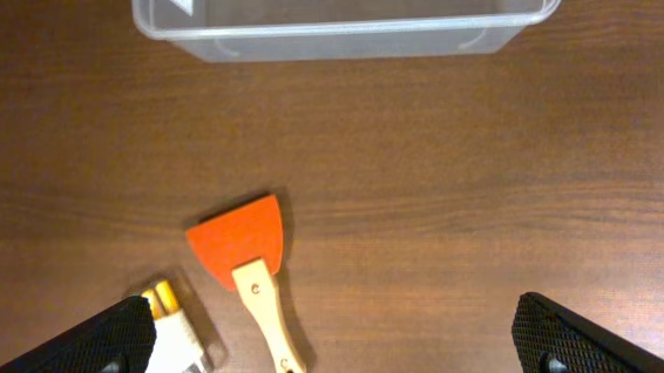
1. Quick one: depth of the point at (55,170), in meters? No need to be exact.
That's 0.42 m.
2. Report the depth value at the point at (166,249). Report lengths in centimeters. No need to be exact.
Around 40 cm.
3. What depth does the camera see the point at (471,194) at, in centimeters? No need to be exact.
The depth is 36 cm.
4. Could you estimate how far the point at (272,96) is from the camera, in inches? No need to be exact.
Approximately 15 in.
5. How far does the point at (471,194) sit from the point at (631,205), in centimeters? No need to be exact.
It comes to 14 cm.
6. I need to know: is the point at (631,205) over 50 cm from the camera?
no
